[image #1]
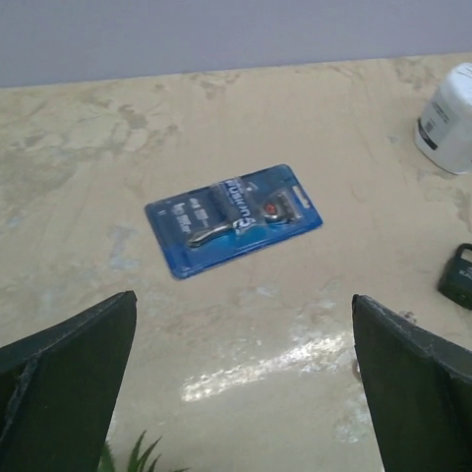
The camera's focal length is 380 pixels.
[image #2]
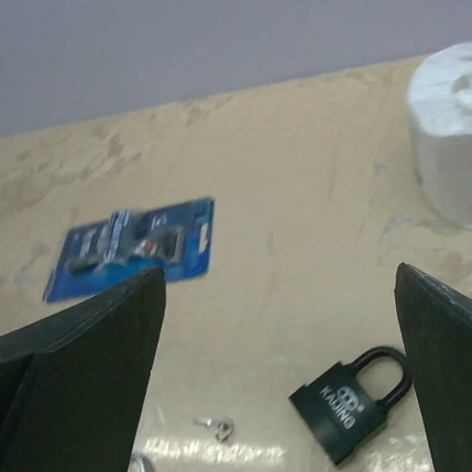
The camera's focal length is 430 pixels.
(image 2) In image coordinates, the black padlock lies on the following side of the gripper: right.
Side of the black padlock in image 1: right.
